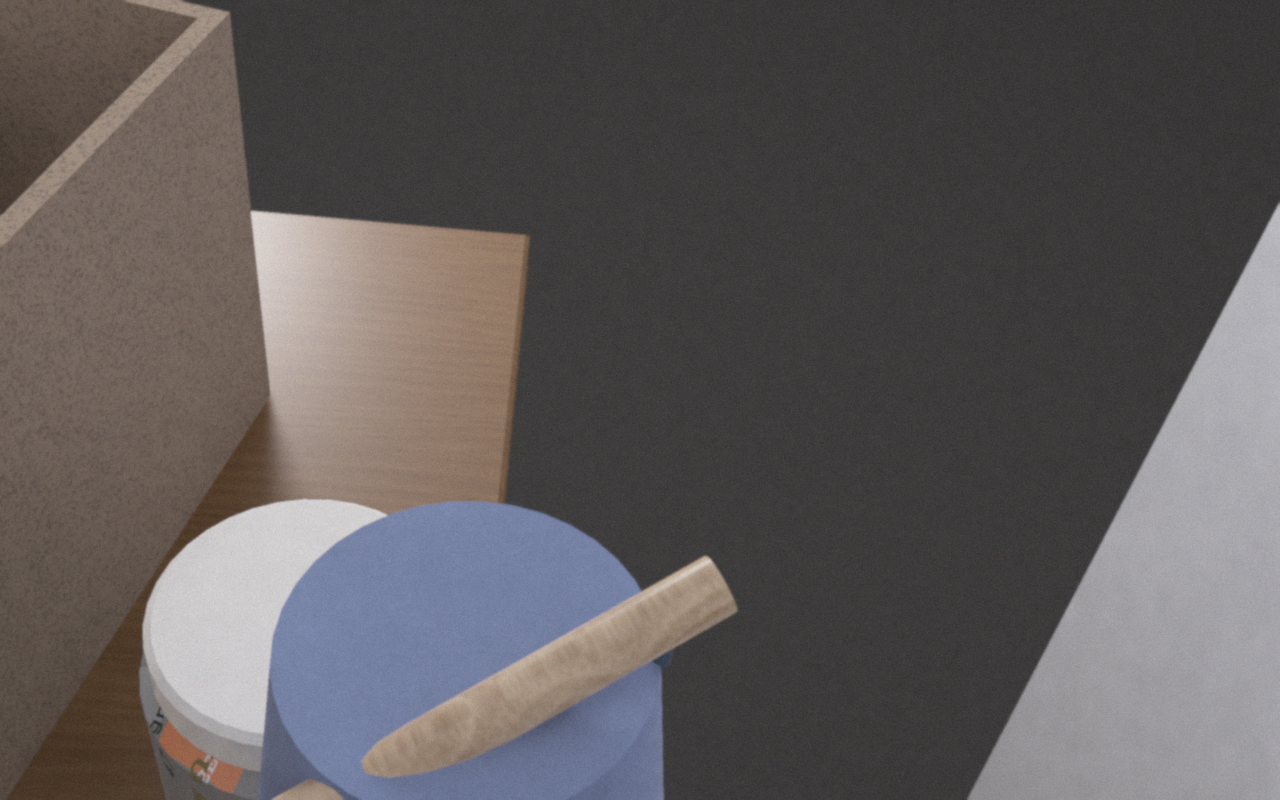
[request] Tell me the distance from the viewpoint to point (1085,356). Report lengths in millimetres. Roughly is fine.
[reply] Approximately 1839 millimetres.
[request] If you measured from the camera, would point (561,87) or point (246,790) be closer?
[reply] Point (246,790).
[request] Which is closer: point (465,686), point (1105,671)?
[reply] Point (465,686).
